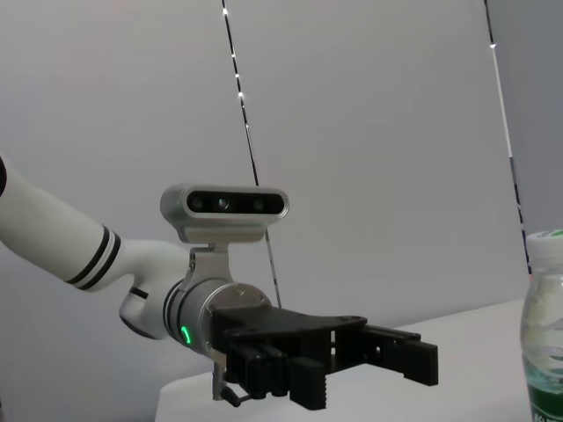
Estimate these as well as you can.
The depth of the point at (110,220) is 31.4 inches.
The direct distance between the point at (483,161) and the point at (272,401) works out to 19.8 inches.
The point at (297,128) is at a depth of 32.5 inches.
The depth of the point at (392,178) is 33.2 inches.
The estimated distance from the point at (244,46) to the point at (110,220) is 13.0 inches.
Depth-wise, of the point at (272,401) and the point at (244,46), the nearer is the point at (272,401).
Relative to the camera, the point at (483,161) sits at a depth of 33.7 inches.
